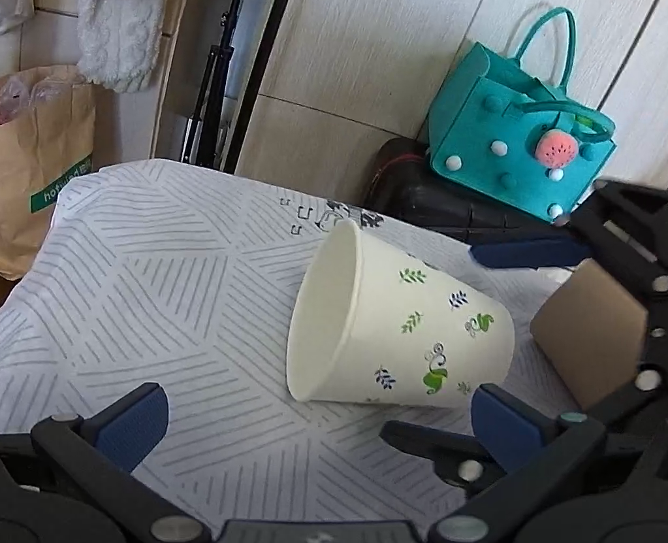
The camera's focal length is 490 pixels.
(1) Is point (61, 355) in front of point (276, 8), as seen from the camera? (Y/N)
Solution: Y
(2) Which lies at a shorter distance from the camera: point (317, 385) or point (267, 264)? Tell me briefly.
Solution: Looks like point (317, 385).
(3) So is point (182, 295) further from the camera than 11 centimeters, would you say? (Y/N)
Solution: Y
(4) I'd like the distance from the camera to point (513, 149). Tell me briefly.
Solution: I'd say 73.8 centimeters.
